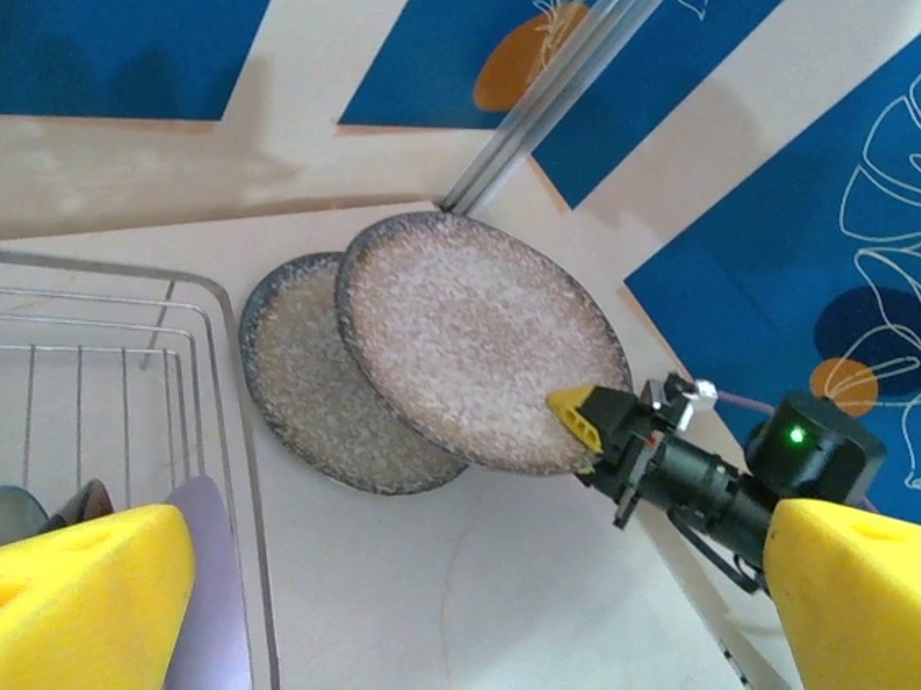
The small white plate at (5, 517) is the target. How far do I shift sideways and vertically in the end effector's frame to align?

Left: 0.204 m, down: 0.135 m.

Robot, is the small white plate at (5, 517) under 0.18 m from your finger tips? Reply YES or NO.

NO.

